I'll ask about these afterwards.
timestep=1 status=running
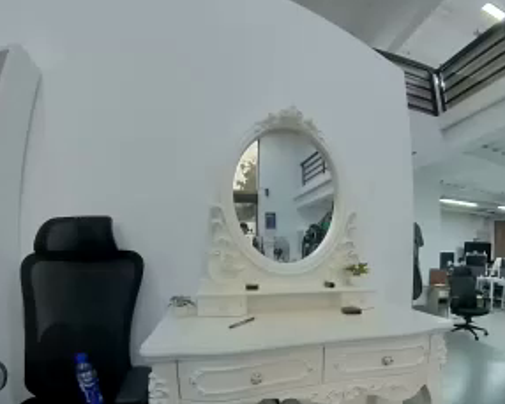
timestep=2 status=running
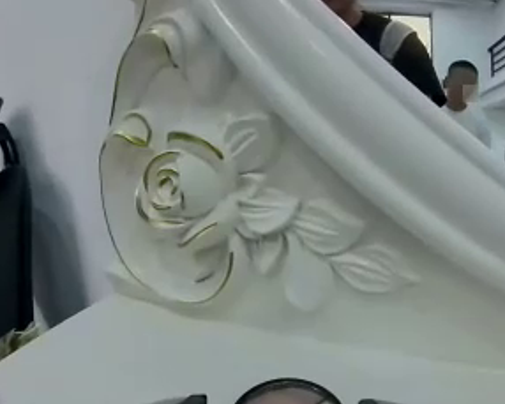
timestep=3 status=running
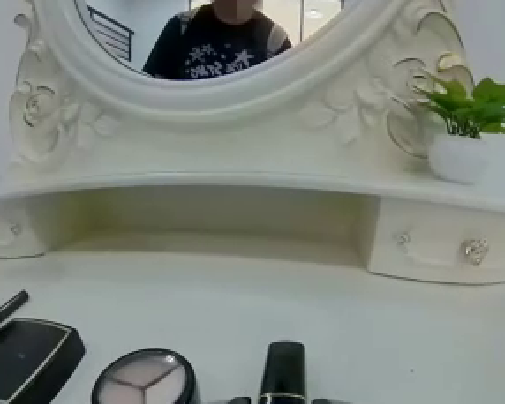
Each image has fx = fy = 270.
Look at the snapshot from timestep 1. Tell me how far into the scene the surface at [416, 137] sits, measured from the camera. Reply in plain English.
I'd estimate 11.2ft.

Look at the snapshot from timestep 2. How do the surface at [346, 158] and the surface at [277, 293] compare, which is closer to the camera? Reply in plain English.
I'd say the surface at [346, 158].

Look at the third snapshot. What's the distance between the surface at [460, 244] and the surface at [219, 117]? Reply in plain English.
It comes to 0.9ft.

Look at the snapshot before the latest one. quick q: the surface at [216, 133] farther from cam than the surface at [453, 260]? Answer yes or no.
Yes.

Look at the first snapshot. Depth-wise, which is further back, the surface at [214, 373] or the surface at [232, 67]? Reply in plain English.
That would be the surface at [232, 67].

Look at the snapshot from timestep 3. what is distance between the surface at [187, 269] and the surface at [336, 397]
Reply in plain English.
About 0.6ft apart.

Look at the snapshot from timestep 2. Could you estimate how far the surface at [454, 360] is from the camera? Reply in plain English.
0.4ft.

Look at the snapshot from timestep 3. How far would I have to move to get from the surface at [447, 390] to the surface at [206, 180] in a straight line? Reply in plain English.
~0.7ft

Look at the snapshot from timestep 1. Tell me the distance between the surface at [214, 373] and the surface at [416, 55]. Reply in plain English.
approx 17.0ft

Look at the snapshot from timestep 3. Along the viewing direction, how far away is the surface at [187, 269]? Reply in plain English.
0.8ft, roughly.

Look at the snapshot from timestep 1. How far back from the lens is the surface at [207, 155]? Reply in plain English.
The depth is 3.8ft.

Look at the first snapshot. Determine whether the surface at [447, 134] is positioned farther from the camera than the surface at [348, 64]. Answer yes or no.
Yes.

